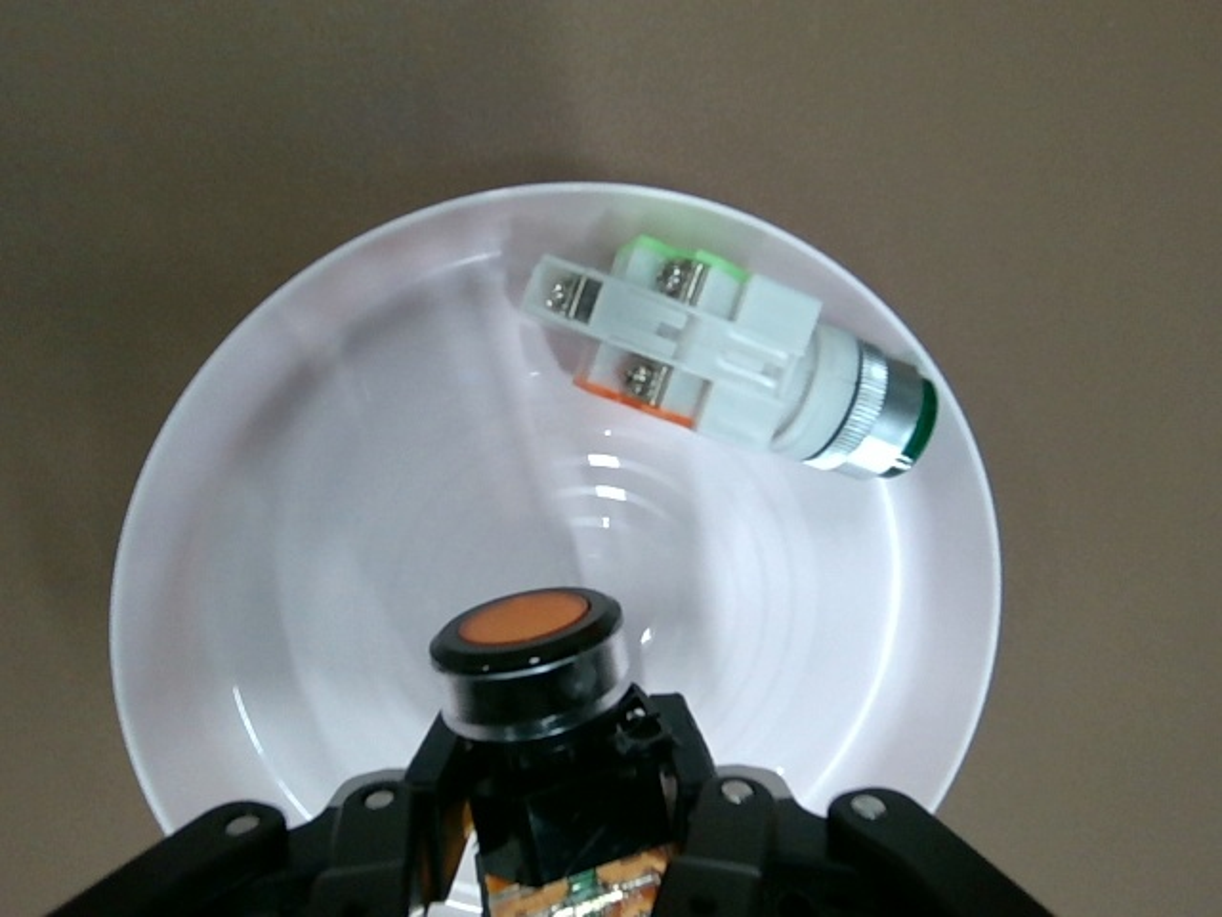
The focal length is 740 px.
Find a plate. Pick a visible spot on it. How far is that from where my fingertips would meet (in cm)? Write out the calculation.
Where the fingertips would meet: pixel (566, 730), depth ≈ 16.4 cm
Plate: pixel (384, 459), depth ≈ 15.5 cm
Forward = object depth - fingertip depth = 15.5 - 16.4 = -0.9 cm
Right of the fingertips ≈ -3.8 cm
Down from the fingertips ≈ -6.0 cm
Distance = √(forward² + right² + down²) = √((-0.9)² + (-3.8)² + (-6.0)²) = 7.2 cm
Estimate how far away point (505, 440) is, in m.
0.16
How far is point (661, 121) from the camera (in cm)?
15.5
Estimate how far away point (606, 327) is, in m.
0.12
